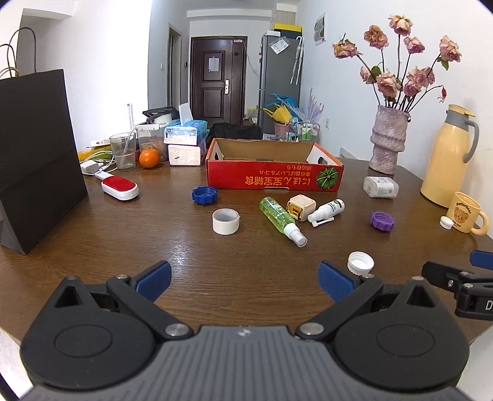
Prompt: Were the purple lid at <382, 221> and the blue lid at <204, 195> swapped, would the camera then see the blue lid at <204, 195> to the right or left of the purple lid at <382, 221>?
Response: right

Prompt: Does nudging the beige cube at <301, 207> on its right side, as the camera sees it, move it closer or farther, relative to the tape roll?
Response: closer

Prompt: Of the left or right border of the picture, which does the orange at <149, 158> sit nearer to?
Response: left

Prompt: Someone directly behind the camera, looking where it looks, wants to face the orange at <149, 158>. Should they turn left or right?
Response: left

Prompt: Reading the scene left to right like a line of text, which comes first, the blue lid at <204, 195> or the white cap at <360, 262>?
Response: the blue lid

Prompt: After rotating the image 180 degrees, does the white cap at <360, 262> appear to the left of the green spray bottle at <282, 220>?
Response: yes

